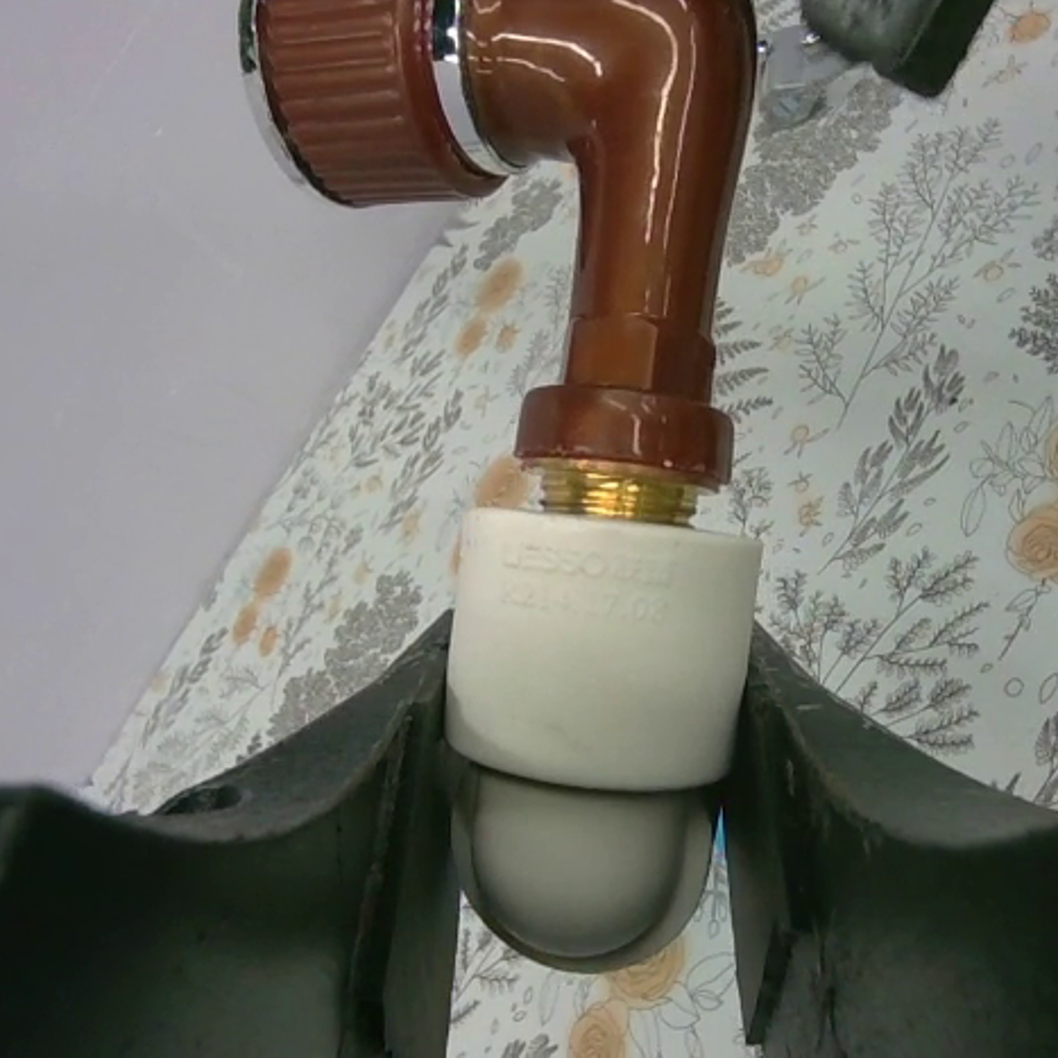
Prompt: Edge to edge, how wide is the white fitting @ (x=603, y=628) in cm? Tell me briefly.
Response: My estimate is 3.5 cm.

